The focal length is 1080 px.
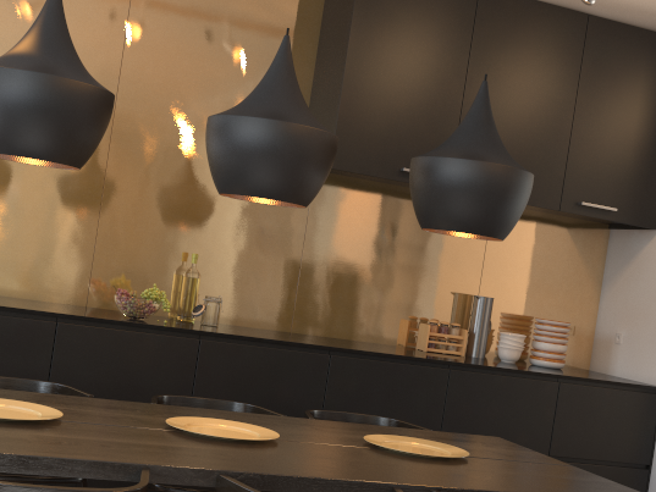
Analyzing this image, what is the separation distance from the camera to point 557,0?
5.60 meters

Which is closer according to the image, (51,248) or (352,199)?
(51,248)

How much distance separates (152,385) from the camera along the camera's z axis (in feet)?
15.6

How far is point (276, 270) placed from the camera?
568 centimetres

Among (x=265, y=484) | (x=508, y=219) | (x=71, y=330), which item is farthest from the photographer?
(x=71, y=330)

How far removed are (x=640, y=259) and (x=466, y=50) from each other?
1599 millimetres

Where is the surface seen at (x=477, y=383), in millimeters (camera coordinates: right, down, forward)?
(737, 683, 5304)

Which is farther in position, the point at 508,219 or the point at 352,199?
the point at 352,199

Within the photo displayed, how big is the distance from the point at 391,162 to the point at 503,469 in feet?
7.39

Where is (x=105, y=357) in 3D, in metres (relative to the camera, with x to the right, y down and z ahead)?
(-0.96, 0.48, 4.69)

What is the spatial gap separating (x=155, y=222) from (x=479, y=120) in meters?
2.36

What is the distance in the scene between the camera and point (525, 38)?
18.4 feet

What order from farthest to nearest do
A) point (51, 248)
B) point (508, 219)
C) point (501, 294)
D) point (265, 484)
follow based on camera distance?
1. point (501, 294)
2. point (51, 248)
3. point (508, 219)
4. point (265, 484)

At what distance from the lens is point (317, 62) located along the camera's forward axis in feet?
18.7

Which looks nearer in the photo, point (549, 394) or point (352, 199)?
point (549, 394)

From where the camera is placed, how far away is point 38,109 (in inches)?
116

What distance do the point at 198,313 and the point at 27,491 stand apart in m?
2.91

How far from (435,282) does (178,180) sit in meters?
1.54

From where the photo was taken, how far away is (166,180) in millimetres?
5469

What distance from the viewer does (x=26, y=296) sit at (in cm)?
525

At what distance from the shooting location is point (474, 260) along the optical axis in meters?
6.07

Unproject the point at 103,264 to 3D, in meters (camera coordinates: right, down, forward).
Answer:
(-1.11, 0.09, 5.37)

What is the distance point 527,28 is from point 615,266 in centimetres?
154
